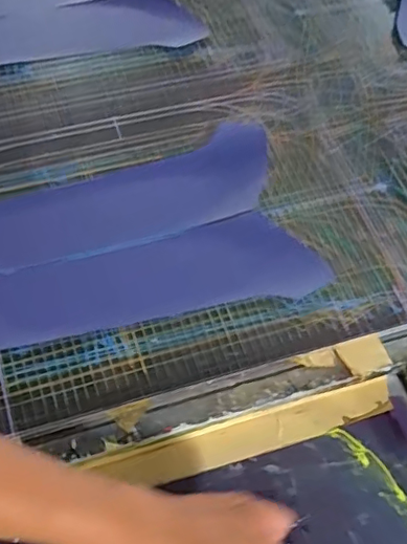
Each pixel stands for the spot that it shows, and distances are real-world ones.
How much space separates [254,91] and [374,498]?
51.1 centimetres

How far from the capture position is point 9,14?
0.832 metres

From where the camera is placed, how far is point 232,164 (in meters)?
0.705

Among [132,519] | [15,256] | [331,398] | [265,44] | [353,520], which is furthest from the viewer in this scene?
[265,44]

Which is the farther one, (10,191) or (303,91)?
(303,91)

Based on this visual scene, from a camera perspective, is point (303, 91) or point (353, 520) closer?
point (353, 520)

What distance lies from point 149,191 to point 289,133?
19.7cm

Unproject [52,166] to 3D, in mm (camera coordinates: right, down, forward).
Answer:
(-174, -118, 696)

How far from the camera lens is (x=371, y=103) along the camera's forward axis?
2.606 ft

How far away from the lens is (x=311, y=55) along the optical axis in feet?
2.748

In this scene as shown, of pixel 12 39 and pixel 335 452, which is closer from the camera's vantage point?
pixel 335 452

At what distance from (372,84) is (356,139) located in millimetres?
105

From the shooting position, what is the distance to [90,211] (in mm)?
657

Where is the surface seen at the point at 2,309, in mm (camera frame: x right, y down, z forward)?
(-217, 42, 636)

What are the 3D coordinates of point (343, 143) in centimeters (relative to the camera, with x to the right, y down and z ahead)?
(16.9, -15.2, 75.1)

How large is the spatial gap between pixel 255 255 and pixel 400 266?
0.513 feet

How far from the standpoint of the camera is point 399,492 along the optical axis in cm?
52.3

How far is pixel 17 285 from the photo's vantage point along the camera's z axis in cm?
62.8

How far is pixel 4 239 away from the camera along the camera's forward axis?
631mm

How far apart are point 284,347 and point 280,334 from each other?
14 mm

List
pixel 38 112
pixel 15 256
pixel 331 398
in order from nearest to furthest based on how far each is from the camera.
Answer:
1. pixel 331 398
2. pixel 15 256
3. pixel 38 112

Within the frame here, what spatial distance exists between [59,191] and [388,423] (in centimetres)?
42.5

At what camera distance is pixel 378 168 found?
2.418ft
